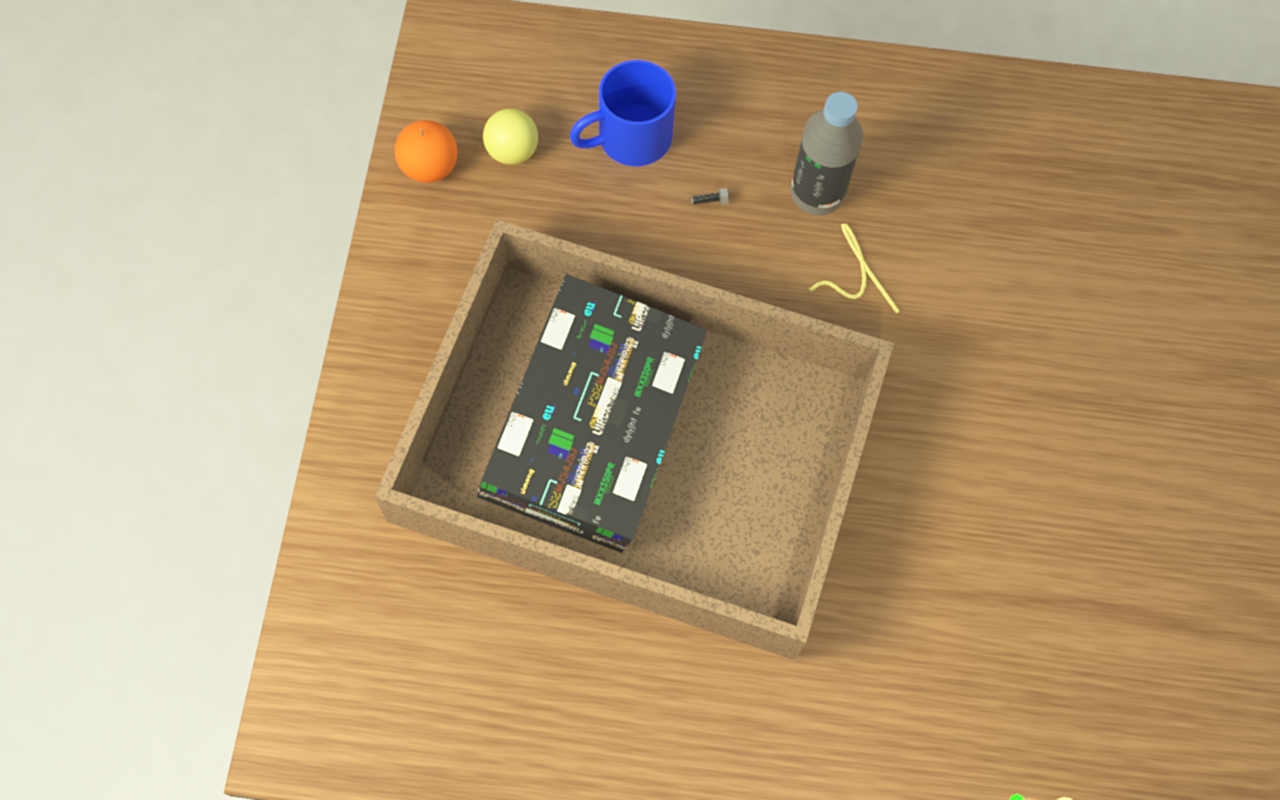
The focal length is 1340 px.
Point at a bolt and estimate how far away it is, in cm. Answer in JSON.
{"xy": [712, 197], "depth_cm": 139.4}
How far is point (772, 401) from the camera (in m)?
1.317
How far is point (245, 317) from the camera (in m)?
2.240
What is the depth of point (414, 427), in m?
1.222
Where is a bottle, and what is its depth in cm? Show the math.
Pixel: (827, 156)
Opposite edges: (800, 146), (856, 160)
Size in the image = √((856 − 800)² + (160 − 146)²) = 58 px
True size ≈ 5.6 cm
Distance from the camera = focal length × true size / size in the image = 1340 × 5.6 / 58 = 129.4 cm
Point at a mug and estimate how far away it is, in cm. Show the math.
Pixel: (632, 102)
Opposite edges: (613, 158), (649, 62)
Size in the image = √((649 − 613)² + (158 − 62)²) = 103 px
True size ≈ 10.5 cm
Distance from the camera = focal length × true size / size in the image = 1340 × 10.5 / 103 = 136.6 cm
